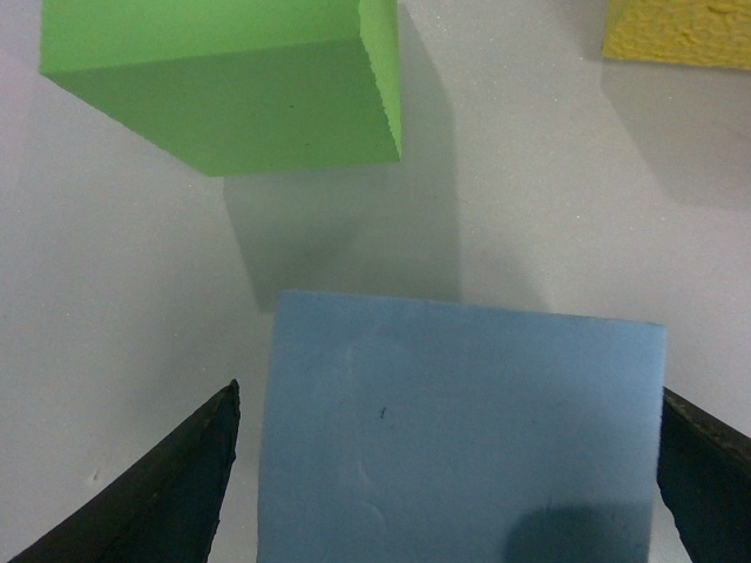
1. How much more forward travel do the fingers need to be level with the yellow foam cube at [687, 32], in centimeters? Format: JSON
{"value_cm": 6.1}
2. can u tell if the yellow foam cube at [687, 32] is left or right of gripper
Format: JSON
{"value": "right"}
